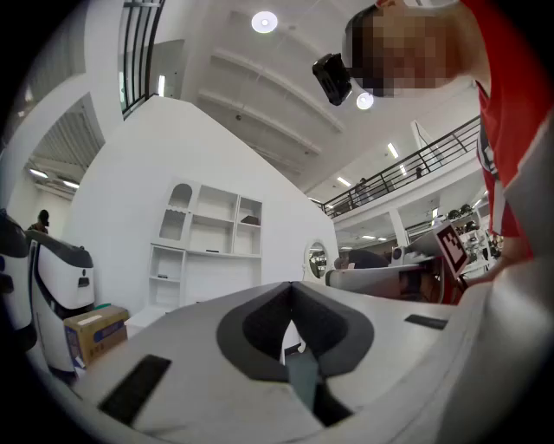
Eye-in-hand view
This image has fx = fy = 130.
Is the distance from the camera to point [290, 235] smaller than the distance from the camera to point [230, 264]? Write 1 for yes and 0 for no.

0

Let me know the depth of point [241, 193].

~1.54 m

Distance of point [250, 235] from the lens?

~1.41 m

